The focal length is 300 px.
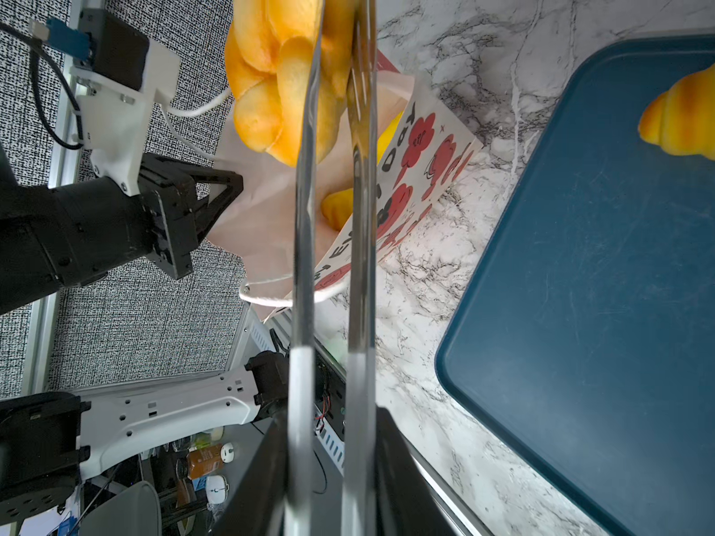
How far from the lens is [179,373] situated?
0.709 meters

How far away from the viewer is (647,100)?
0.297 metres

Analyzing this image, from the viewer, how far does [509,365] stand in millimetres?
352

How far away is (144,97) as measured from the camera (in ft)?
0.544

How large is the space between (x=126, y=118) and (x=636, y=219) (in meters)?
0.412

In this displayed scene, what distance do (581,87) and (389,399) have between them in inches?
16.46

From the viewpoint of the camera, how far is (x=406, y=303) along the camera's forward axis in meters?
0.449

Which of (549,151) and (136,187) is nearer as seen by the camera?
(136,187)

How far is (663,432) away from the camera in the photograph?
0.902 ft

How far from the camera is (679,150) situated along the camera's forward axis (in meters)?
0.267

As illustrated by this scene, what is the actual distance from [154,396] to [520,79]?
22.37 inches

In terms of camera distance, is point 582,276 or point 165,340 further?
point 165,340

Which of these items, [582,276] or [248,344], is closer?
[582,276]

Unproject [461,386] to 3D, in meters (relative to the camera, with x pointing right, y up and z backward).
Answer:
(0.125, -0.134, -0.384)

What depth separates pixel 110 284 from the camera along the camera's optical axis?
531mm

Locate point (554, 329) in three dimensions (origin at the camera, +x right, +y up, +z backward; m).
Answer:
(0.198, -0.058, -0.327)

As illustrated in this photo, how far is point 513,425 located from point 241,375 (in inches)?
13.61

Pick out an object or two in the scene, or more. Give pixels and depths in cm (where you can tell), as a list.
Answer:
- paper bag (416, 153): 25.0 cm
- twisted knot roll (277, 78)
